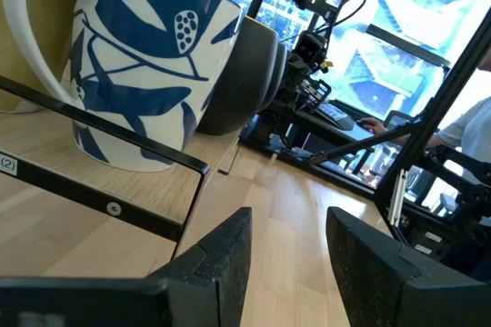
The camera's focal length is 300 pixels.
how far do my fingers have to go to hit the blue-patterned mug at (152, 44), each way 6.3 cm left, then 6.3 cm up, then 5.8 cm forward.
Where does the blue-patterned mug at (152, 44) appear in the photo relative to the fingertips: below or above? Above.
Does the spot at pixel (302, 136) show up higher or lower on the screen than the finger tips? Higher.
